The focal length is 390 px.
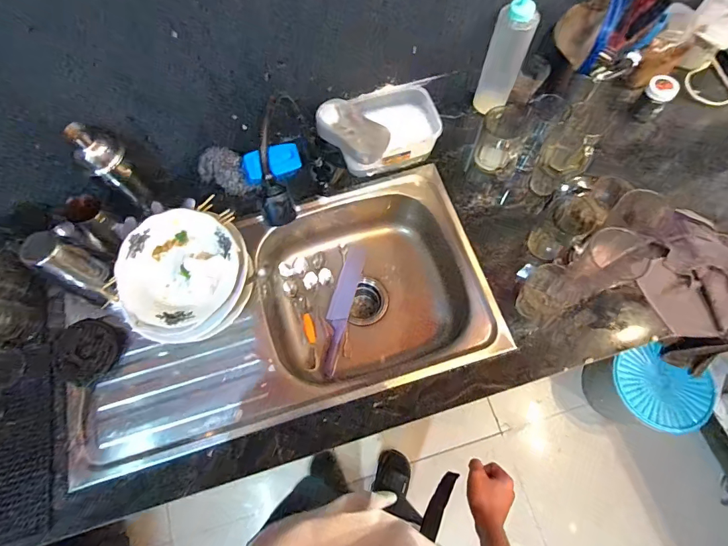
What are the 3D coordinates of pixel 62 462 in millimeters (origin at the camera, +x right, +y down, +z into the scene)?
(-480, 301, 615)

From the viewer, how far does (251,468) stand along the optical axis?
624 mm

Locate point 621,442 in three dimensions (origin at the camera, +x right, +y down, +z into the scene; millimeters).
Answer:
(940, 620, 1416)

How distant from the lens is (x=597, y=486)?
1.403m

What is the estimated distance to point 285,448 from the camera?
0.626 metres

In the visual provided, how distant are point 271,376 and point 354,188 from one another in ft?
1.301

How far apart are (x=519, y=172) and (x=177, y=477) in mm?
831

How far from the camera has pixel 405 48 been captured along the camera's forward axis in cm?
73.2

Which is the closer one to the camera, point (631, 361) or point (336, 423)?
point (336, 423)

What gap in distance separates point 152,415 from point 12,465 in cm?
22.4

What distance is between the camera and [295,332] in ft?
2.595

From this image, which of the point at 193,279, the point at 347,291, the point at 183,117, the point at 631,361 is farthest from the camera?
the point at 631,361

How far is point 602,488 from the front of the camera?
140.0 centimetres

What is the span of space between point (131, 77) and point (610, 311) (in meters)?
0.899

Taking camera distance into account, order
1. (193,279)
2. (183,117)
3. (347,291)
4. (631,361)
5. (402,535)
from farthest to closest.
(631,361) → (347,291) → (183,117) → (193,279) → (402,535)

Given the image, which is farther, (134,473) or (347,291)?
(347,291)

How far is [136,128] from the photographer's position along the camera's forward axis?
689 mm

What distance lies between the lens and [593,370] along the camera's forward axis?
4.803 ft

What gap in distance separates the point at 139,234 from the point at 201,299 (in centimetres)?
14.5

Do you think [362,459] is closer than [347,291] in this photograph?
No

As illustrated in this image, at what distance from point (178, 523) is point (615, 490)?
5.073 feet

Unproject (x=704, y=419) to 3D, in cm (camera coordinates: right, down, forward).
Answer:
(105.4, 45.3, 120.0)

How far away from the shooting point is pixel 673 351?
1.211m
